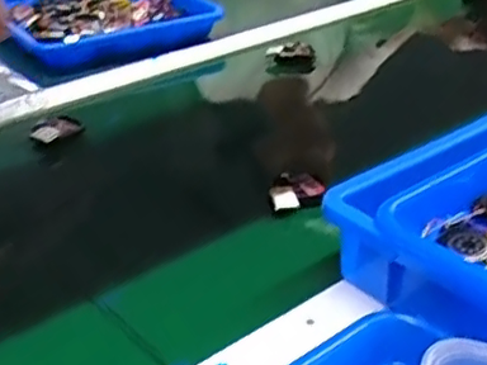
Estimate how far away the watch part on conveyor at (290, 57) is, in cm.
85.2
